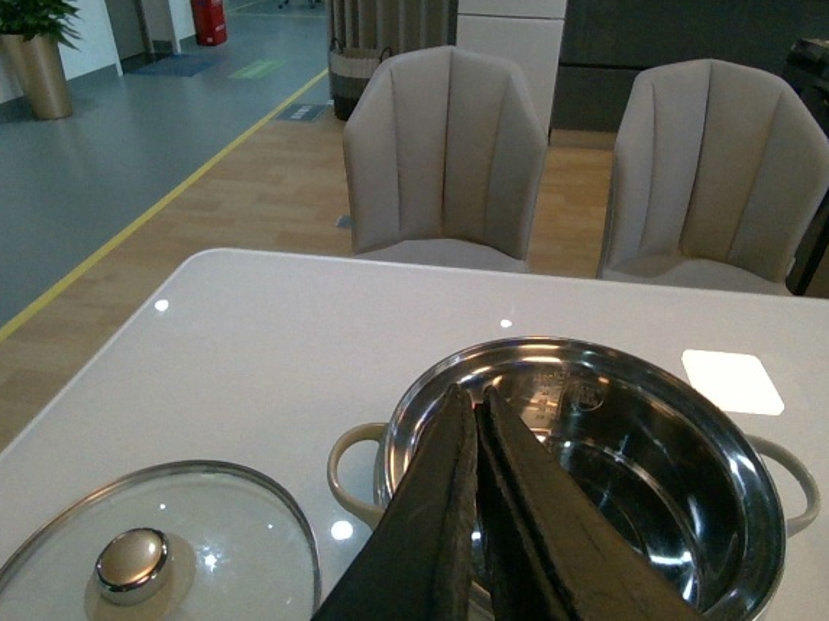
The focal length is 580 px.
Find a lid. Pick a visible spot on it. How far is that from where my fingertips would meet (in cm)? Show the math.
Where the fingertips would meet: pixel (468, 404), depth ≈ 10.2 cm
Lid: pixel (151, 562), depth ≈ 37.7 cm
Ahead = object depth − fingertip depth = 37.7 − 10.2 = 27.5 cm
Right of the fingertips ≈ -18.5 cm
Down from the fingertips ≈ 16.3 cm
Straight-line distance = √(ahead² + right² + down²) = √(27.5² + (-18.5)² + 16.3²) = 36.9 cm
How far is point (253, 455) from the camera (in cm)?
54.8
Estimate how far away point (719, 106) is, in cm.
134.5
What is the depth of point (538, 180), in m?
1.366
